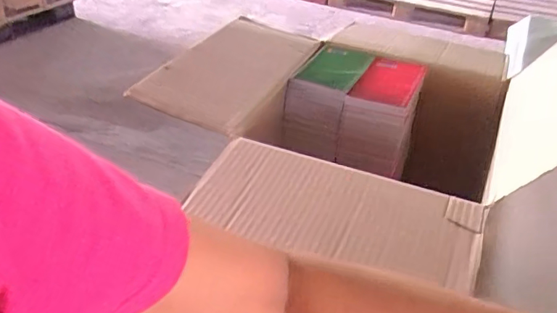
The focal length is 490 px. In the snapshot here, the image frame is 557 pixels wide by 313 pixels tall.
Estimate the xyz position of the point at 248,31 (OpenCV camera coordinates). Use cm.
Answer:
(-4.1, -17.9, 71.2)

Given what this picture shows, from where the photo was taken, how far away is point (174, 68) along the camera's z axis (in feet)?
1.974

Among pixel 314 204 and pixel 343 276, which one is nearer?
pixel 343 276

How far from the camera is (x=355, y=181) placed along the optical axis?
18.22 inches

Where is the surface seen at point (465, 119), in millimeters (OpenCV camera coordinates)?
(251, -50, 643)

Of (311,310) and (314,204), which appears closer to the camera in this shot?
(311,310)

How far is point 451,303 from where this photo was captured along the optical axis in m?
0.302

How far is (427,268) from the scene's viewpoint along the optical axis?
40.4cm

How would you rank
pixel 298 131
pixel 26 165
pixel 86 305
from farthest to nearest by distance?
pixel 298 131, pixel 86 305, pixel 26 165

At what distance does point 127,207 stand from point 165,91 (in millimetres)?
354

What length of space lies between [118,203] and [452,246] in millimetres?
293

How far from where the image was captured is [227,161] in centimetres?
48.0

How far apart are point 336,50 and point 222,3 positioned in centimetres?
209.4

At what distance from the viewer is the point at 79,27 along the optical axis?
2.422 metres

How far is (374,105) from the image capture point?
59.5 cm

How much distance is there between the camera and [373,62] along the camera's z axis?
0.672 m

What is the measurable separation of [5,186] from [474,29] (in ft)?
8.221

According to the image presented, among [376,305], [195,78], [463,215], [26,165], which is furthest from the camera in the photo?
[195,78]

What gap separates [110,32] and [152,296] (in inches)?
94.08

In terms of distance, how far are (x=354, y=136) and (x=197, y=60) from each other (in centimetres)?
22.1

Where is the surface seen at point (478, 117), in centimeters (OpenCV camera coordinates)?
(26.7, -5.2, 63.6)

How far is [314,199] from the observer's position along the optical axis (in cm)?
45.7
